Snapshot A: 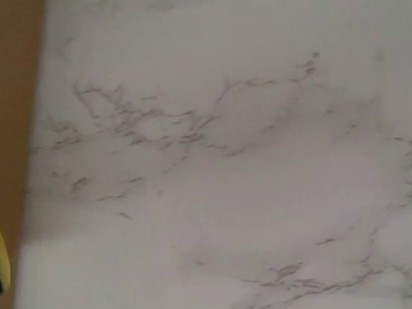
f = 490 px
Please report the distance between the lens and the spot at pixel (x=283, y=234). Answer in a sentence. Seen from the camera, the spot at pixel (x=283, y=234) lies at a depth of 0.264 m.
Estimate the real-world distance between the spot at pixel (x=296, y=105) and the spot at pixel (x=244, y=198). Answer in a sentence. Going straight from the spot at pixel (x=296, y=105) to the spot at pixel (x=244, y=198) covers 0.062 m.
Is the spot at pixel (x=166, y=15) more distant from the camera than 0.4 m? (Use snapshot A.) no
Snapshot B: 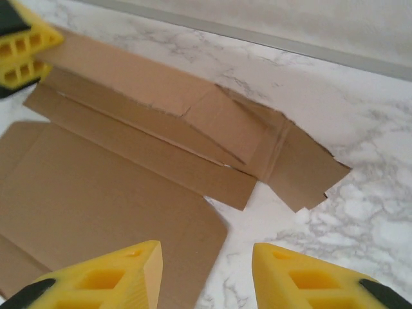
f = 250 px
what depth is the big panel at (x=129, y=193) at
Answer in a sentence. Along the camera's viewing axis, the big panel at (x=129, y=193) is 0.328 m out.
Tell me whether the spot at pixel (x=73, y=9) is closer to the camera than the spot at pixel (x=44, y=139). no
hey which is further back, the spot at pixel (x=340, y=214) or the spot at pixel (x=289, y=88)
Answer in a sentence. Between the spot at pixel (x=289, y=88) and the spot at pixel (x=340, y=214), the one that lies farther from the camera is the spot at pixel (x=289, y=88).
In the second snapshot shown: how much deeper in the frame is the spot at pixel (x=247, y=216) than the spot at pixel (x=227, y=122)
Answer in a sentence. The depth gap between the spot at pixel (x=227, y=122) and the farther spot at pixel (x=247, y=216) is 0.117 m.
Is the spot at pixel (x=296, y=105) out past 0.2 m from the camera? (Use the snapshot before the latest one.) yes
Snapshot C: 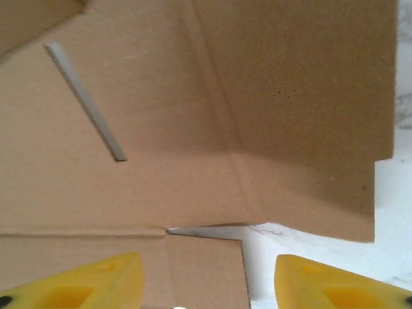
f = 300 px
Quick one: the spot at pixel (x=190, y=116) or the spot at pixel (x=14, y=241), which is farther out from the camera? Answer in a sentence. Comparing how far the spot at pixel (x=14, y=241) and the spot at pixel (x=190, y=116) are from the camera, the farther is the spot at pixel (x=14, y=241).
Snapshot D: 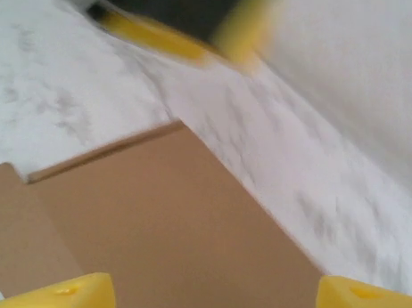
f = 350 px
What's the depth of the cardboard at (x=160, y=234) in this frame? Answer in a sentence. The picture puts the cardboard at (x=160, y=234) at a depth of 0.283 m.
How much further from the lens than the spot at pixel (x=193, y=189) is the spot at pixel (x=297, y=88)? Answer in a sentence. In this image, the spot at pixel (x=297, y=88) is behind the spot at pixel (x=193, y=189) by roughly 0.252 m.
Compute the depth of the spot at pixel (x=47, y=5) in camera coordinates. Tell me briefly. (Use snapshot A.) The spot at pixel (x=47, y=5) sits 0.325 m from the camera.
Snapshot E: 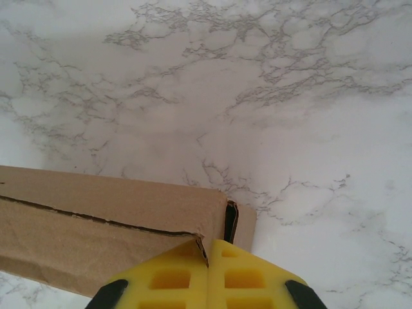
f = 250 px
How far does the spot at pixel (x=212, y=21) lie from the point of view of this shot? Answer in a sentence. The camera is separated from the spot at pixel (x=212, y=21) by 0.298 m.
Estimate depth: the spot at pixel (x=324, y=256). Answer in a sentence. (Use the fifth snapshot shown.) From where the picture was taken, the spot at pixel (x=324, y=256) is about 0.240 m away.
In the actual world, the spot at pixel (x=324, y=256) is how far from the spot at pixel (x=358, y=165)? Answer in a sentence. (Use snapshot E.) Measured in 3D, the distance from the spot at pixel (x=324, y=256) to the spot at pixel (x=358, y=165) is 0.093 m.
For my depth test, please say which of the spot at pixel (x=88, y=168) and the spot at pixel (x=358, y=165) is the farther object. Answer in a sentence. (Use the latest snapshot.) Between the spot at pixel (x=88, y=168) and the spot at pixel (x=358, y=165), the more distant from the lens is the spot at pixel (x=88, y=168).
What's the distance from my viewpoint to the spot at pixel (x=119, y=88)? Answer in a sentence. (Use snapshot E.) From the lens, the spot at pixel (x=119, y=88) is about 0.320 m away.
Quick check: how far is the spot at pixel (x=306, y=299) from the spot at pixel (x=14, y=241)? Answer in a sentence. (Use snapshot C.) Going straight from the spot at pixel (x=306, y=299) to the spot at pixel (x=14, y=241) covers 0.227 m.
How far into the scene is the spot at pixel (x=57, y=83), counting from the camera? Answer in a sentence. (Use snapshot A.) The camera sees the spot at pixel (x=57, y=83) at a depth of 0.310 m.
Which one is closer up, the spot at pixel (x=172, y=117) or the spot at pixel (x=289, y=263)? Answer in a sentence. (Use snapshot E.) Between the spot at pixel (x=172, y=117) and the spot at pixel (x=289, y=263), the one more in the foreground is the spot at pixel (x=289, y=263).
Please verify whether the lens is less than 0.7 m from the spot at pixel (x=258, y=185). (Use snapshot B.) yes
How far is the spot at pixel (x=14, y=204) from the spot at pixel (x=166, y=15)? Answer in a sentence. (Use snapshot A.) The real-world distance between the spot at pixel (x=14, y=204) and the spot at pixel (x=166, y=15) is approximately 0.145 m.
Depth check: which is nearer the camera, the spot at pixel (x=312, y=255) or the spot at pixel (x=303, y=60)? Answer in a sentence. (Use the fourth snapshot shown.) Of the spot at pixel (x=312, y=255) and the spot at pixel (x=303, y=60), the shallower in depth is the spot at pixel (x=312, y=255).
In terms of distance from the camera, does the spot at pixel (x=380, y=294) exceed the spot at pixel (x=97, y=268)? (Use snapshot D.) no
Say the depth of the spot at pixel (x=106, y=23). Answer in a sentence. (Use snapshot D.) Measured from the camera, the spot at pixel (x=106, y=23) is 0.191 m away.
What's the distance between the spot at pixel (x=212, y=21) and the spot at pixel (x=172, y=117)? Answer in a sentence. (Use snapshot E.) The spot at pixel (x=212, y=21) and the spot at pixel (x=172, y=117) sit about 0.123 m from each other.
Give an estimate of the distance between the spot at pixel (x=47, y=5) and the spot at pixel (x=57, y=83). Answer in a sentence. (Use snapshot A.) The distance of the spot at pixel (x=47, y=5) from the spot at pixel (x=57, y=83) is about 0.054 m.
